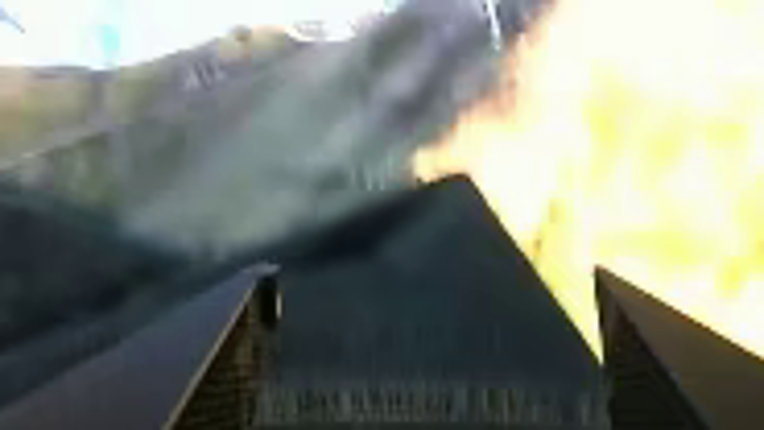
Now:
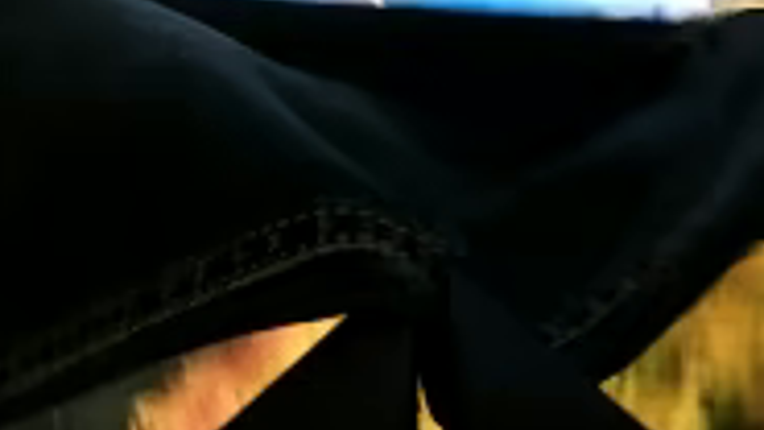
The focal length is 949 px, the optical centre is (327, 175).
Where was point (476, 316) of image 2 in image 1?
on the gripper
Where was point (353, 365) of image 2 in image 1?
on the gripper
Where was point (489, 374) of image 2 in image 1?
on the gripper
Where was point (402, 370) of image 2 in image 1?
on the gripper
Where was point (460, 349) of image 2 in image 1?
on the gripper
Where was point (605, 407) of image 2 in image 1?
on the gripper
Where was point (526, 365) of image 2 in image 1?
on the gripper
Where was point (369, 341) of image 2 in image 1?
on the gripper
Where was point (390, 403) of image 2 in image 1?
on the gripper
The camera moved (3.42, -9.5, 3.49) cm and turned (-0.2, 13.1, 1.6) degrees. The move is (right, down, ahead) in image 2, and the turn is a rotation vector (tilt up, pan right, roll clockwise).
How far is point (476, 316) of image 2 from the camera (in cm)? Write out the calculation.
Same point in image 1: it moves with the camera, so can't triangulate
Depth by eye ≈ 14.1 cm
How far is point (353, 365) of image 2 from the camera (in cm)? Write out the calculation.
Same point in image 1: it moves with the camera, so can't triangulate
Depth by eye ≈ 12.3 cm
